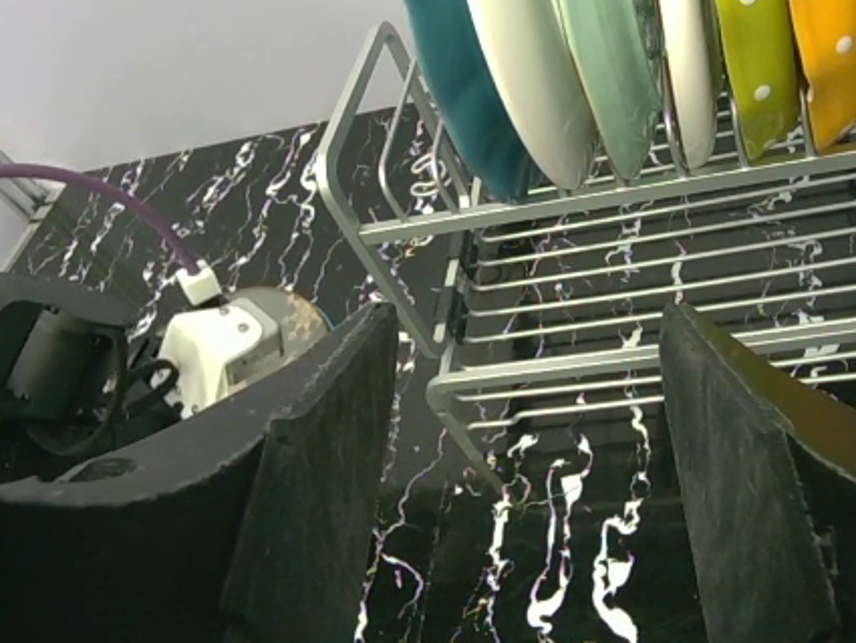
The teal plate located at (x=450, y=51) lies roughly 19.0 centimetres from the fingertips.
